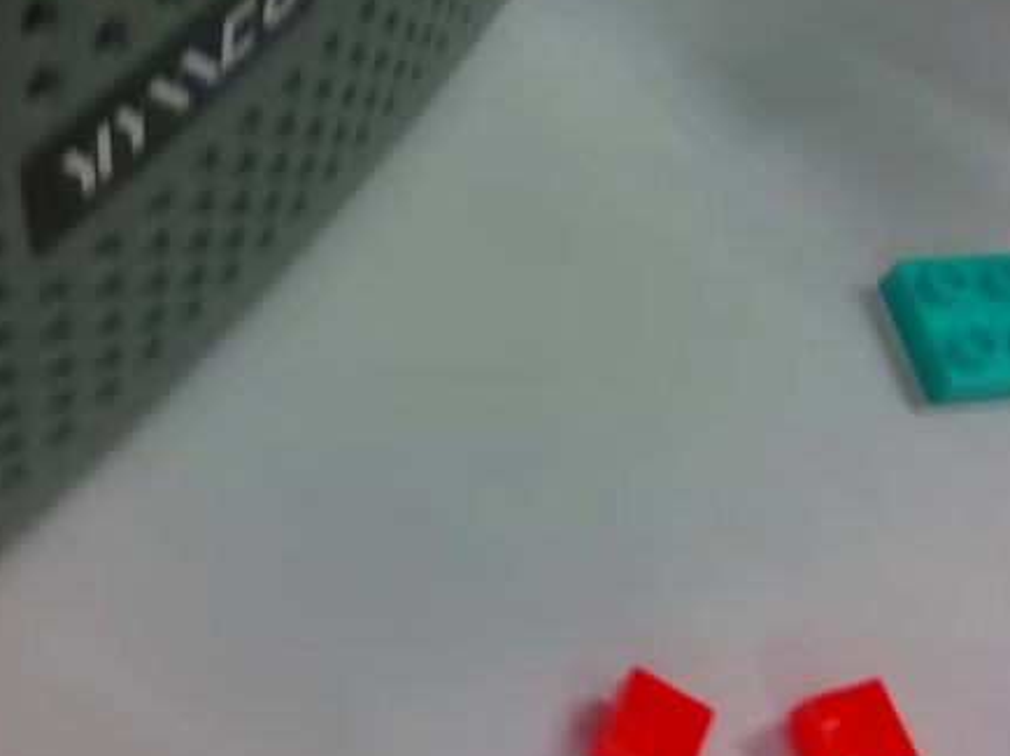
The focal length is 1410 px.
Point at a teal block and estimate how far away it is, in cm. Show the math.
Position in the image: (980, 336)
Endpoints: (949, 260), (1008, 396)
Size in the image = sqrt((1008 - 949)**2 + (396 - 260)**2) = 148 px
True size ~ 3.2 cm
Depth = focal length * true size / size in the image = 1410 * 3.2 / 148 = 30.5 cm
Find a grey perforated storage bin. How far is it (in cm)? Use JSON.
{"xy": [3, 117], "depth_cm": 15.2}
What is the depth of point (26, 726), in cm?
23.9
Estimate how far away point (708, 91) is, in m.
0.344
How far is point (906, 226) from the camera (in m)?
0.333
